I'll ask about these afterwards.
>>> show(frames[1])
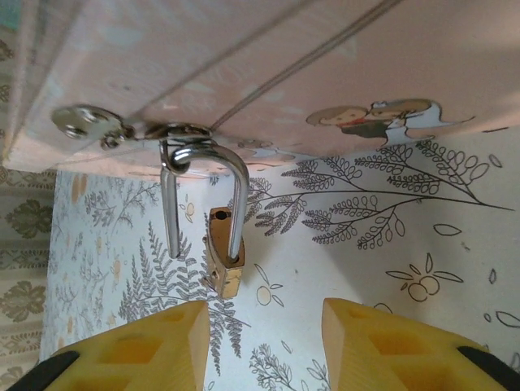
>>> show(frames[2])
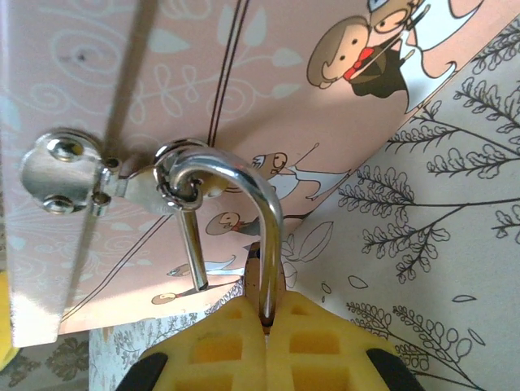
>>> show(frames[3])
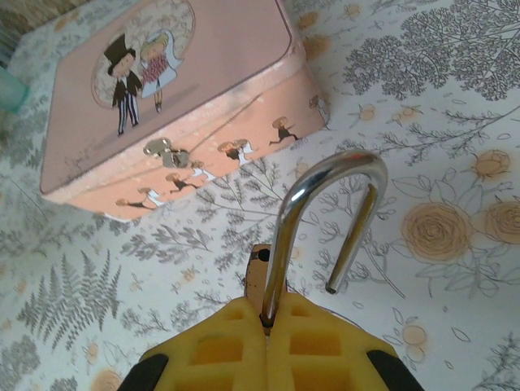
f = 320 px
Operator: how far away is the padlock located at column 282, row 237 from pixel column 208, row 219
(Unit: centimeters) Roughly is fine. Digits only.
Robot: 22
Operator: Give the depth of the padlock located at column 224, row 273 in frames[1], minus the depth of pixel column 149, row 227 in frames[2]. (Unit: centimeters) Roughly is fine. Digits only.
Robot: 4
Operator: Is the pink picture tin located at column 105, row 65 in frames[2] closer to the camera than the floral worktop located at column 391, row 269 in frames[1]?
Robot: yes
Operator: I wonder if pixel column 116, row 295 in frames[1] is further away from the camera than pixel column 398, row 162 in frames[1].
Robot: yes
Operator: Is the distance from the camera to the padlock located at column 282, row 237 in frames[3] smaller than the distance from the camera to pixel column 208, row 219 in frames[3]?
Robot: yes
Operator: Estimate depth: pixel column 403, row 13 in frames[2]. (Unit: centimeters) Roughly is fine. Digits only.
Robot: 6
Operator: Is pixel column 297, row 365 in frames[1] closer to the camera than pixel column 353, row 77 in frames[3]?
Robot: yes
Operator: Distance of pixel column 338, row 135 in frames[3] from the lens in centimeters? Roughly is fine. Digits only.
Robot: 26
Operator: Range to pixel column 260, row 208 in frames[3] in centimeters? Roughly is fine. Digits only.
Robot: 27
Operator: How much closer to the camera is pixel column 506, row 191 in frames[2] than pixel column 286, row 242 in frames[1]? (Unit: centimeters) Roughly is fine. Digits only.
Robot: 6
